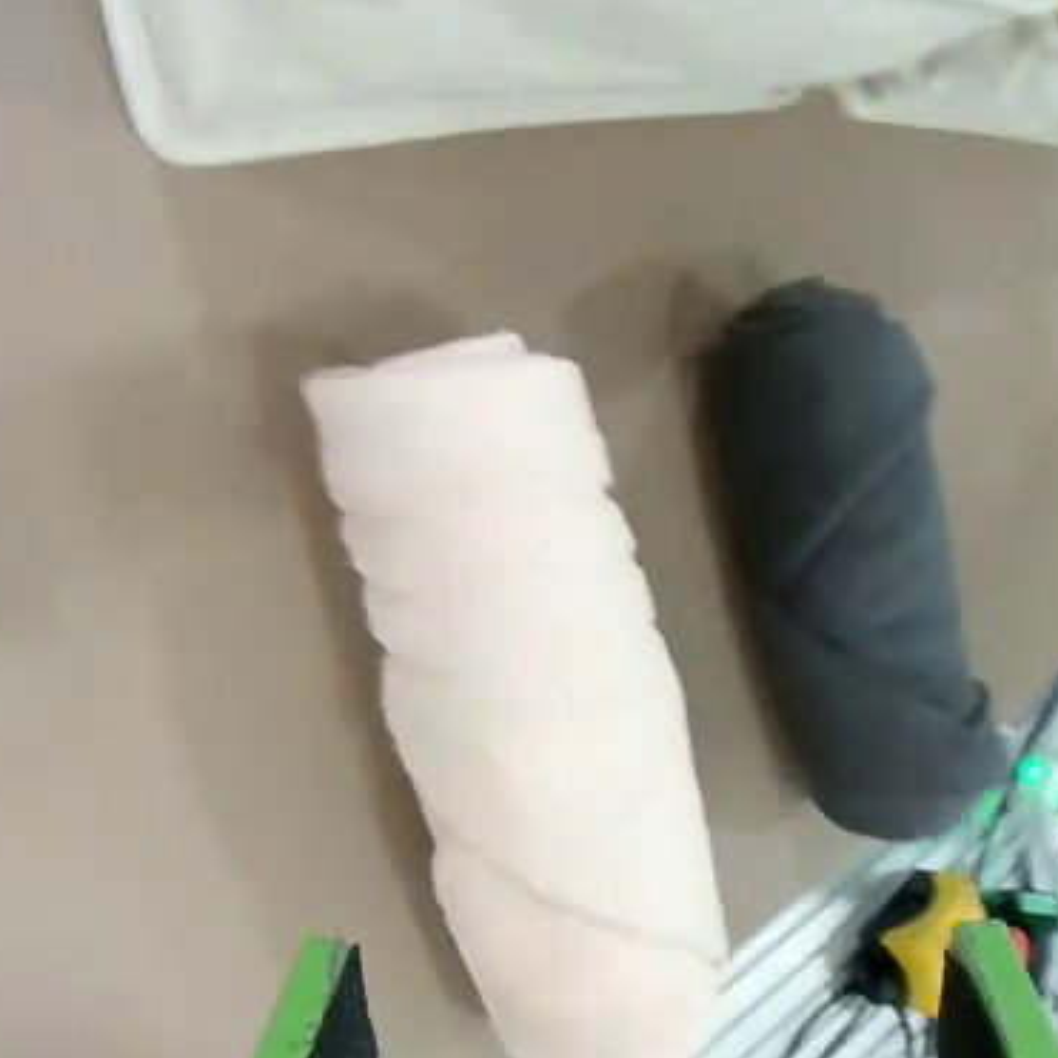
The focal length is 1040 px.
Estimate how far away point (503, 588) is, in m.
0.247
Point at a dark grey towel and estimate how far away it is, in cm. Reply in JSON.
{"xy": [848, 554], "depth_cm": 34.5}
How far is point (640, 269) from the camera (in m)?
0.347
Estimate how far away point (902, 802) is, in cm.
37.6
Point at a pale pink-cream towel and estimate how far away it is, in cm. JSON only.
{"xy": [514, 697], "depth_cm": 25.1}
